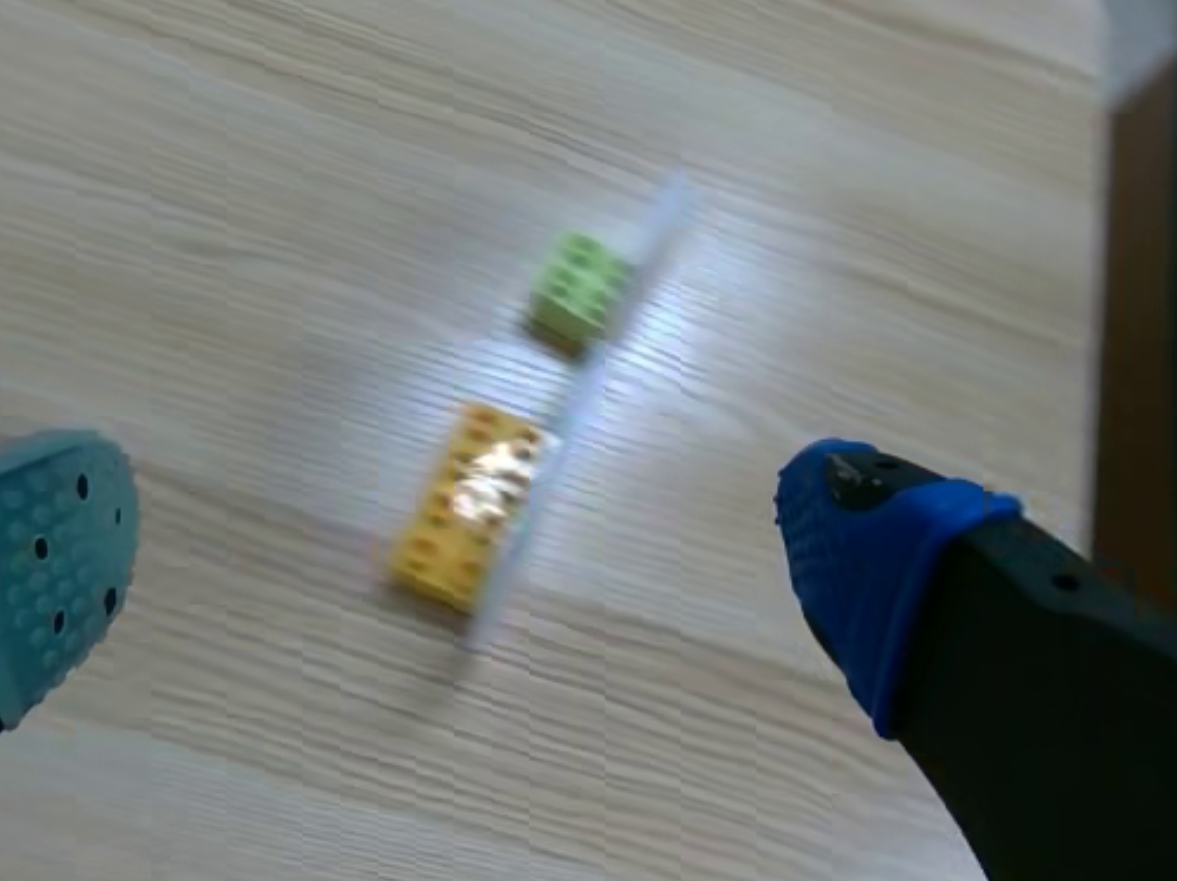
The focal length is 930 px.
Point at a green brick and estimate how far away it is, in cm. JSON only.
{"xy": [580, 289], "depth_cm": 34.6}
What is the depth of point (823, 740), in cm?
32.9
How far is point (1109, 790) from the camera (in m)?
0.072
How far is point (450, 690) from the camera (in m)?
0.308
